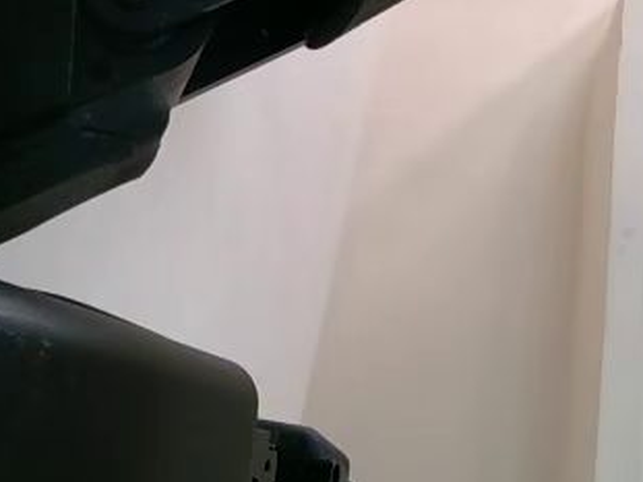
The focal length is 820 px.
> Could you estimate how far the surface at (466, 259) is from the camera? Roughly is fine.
919 mm
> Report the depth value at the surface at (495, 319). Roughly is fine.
915 mm
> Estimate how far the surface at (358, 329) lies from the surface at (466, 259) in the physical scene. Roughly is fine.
139 mm
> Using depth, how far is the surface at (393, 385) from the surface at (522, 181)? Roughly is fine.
262 mm
